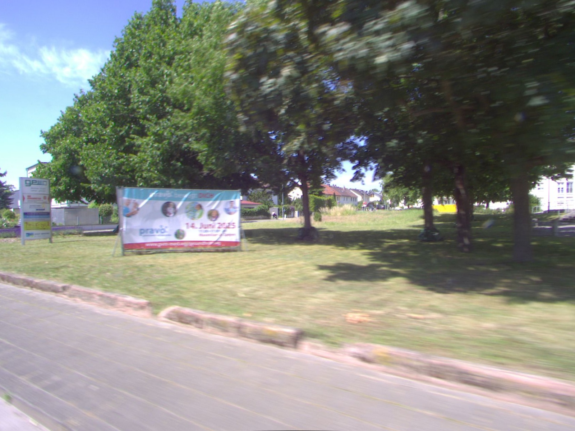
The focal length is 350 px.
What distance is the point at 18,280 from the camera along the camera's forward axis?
294 inches

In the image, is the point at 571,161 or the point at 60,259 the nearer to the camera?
the point at 571,161

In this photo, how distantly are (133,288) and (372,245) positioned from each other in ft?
34.5

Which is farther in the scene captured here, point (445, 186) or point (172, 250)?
point (445, 186)

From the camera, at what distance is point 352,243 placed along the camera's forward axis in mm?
14862

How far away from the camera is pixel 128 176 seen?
17662 mm

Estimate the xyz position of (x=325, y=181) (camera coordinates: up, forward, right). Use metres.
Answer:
(1.65, 17.60, 1.92)

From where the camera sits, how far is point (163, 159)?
51.7 feet

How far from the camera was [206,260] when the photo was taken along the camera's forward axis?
30.3 feet

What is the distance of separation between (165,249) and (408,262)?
24.2ft

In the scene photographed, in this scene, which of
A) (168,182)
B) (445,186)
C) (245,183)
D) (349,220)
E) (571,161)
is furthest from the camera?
(349,220)

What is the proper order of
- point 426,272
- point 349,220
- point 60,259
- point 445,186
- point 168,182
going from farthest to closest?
point 349,220 → point 445,186 → point 168,182 → point 60,259 → point 426,272

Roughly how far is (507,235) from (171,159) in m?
16.5

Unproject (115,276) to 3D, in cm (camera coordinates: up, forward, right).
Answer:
(-115, 699, -337)

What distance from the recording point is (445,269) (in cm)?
820

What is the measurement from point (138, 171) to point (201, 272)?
10351mm

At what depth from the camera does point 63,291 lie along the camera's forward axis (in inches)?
252

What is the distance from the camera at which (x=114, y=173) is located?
17.3 metres

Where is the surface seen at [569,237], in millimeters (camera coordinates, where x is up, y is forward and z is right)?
(-876, 14301, 11617)

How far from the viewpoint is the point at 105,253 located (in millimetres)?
11717

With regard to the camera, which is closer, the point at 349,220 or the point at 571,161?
the point at 571,161

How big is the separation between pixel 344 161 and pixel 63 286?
19.5ft

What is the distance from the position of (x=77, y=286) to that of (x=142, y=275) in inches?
43.2
